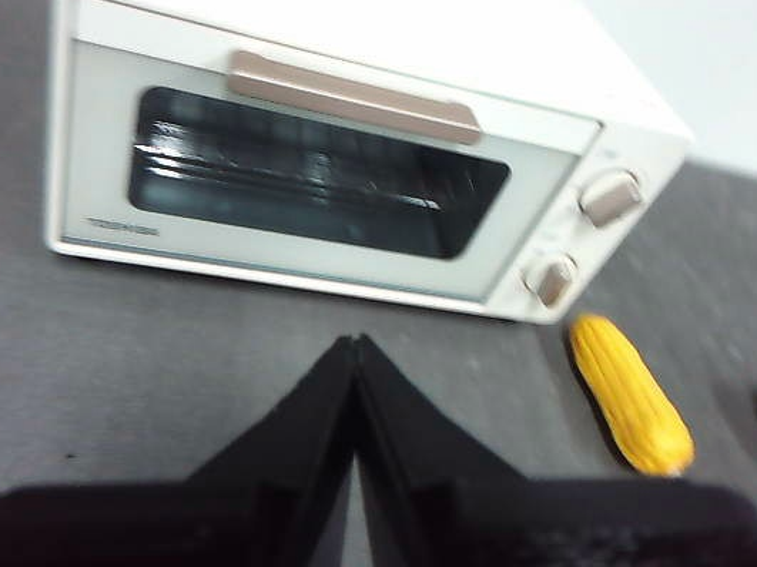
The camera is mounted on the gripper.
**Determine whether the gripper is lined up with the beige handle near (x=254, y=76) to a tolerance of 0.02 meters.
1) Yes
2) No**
2)

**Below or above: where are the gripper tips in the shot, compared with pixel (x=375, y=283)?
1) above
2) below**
2)

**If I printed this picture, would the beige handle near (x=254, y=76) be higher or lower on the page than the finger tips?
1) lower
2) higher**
2)

